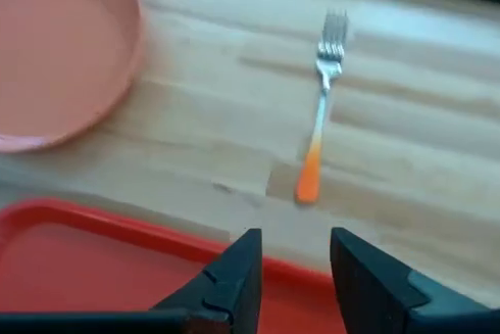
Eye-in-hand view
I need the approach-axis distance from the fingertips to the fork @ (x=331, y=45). Depth-wise, along the approach, the fork @ (x=331, y=45) lies in front of the fingers by 302 mm.
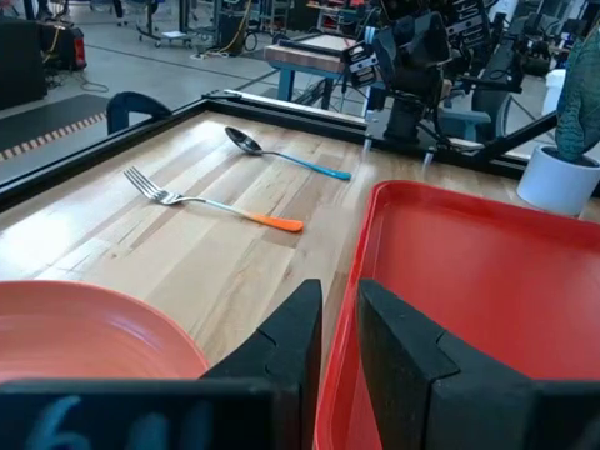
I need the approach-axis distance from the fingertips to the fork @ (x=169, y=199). Depth-wise, along the approach, the fork @ (x=169, y=199) lies in front of the fingers by 342 mm.
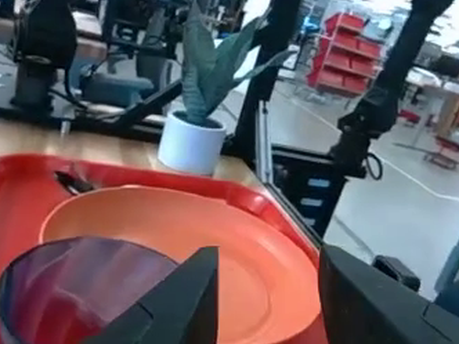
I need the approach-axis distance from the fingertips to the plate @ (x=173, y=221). Depth-wise, along the approach, the plate @ (x=173, y=221) lies in front of the fingers by 360 mm.
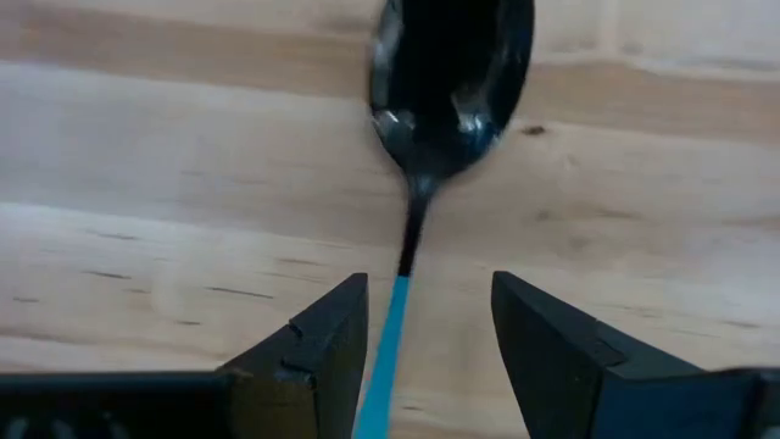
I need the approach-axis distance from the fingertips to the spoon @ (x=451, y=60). Depth-wise, along the approach, the spoon @ (x=451, y=60) lies in front of the fingers by 27 mm.
